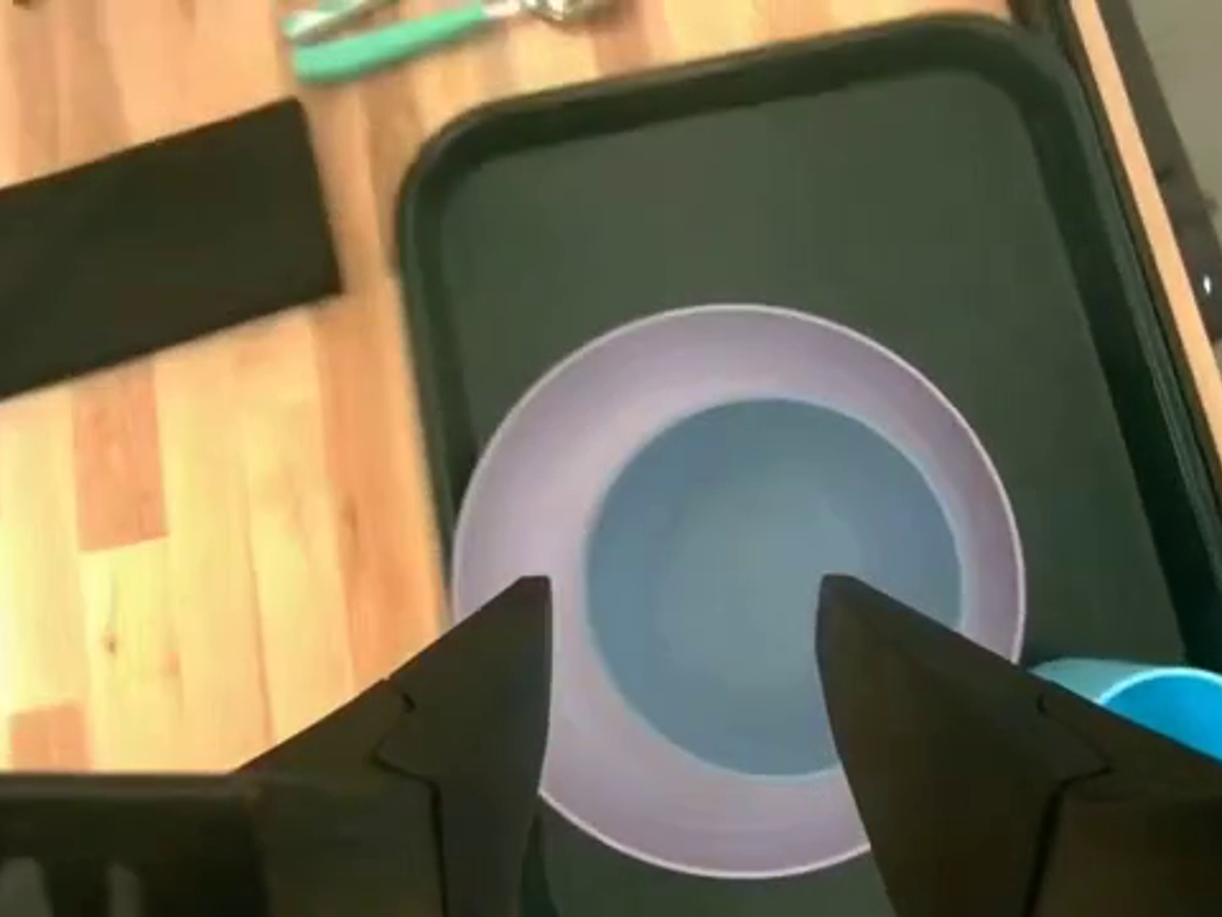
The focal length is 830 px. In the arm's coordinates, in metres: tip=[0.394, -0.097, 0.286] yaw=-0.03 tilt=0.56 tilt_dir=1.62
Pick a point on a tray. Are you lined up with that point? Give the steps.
Tray: at (810, 207)
Where the gripper would land: (660, 622)
Offset right in the image ~ 0.081 m
Offset up in the image ~ 0.213 m
Image right, in the arm's axes = (cos(yaw), sin(yaw)) = (cos(-0.03), sin(-0.03)) = (1.000, -0.030)
Image up, in the arm's axes = (-sin(yaw), cos(yaw)) = (0.030, 1.000)
Move = offset right * image right + offset up * image up = 0.081 * (1.000, -0.030) + 0.213 * (0.030, 1.000) = (0.087, 0.211) m
New position = tip + move = (0.394, -0.097) + (0.087, 0.211) = (0.481, 0.114) m
Length of the move = sqrt(0.087**2 + 0.211**2) = 0.228 m
Lined up (within 0.02 m)? 0.228 >= 0.02, so no
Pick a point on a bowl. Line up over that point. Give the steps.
Bowl: at (777, 587)
Where the gripper would land: (660, 622)
Offset right in the image ~ 0.055 m
Offset up in the image ~ 0.016 m
Image right, in the arm's axes = (cos(yaw), sin(yaw)) = (cos(-0.03), sin(-0.03)) = (1.000, -0.030)
Image up, in the arm's axes = (-sin(yaw), cos(yaw)) = (0.030, 1.000)
Move = offset right * image right + offset up * image up = 0.055 * (1.000, -0.030) + 0.016 * (0.030, 1.000) = (0.055, 0.014) m
New position = tip + move = (0.394, -0.097) + (0.055, 0.014) = (0.449, -0.083) m
Length of the move = sqrt(0.055**2 + 0.014**2) = 0.057 m
Lined up already (within 0.02 m)? 0.057 >= 0.02, so no
